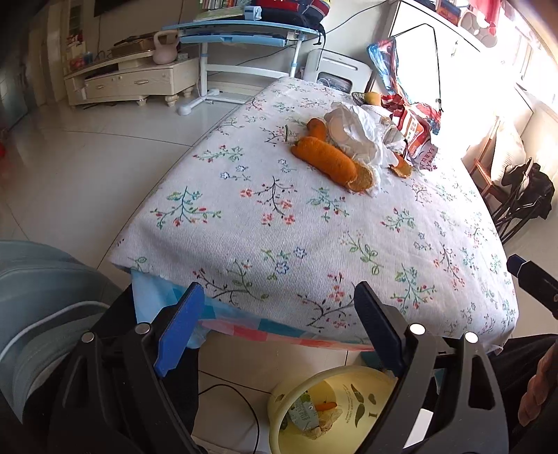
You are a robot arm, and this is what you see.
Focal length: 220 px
range to the spot at (236, 373) = 42.1 centimeters
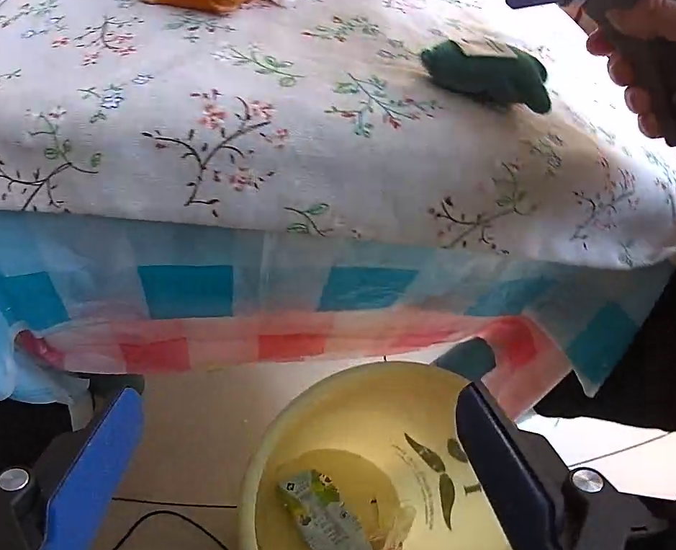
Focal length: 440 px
range to the spot at (493, 539) = 32.0 centimeters
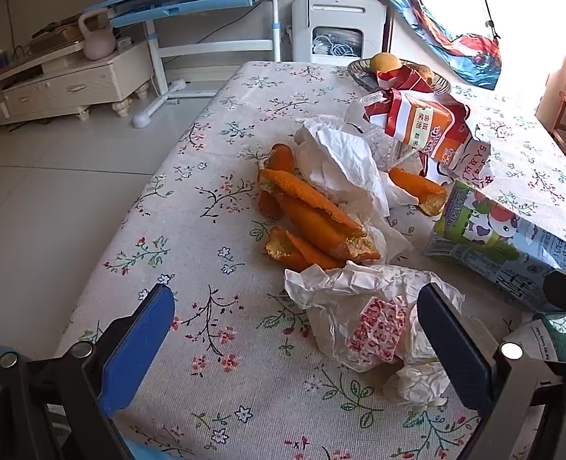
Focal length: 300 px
range to the spot at (74, 13) = 108.8 centimeters
